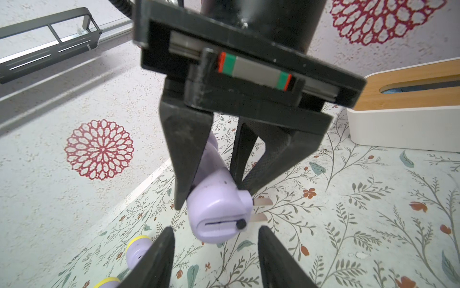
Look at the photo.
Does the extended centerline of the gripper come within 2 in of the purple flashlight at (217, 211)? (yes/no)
yes
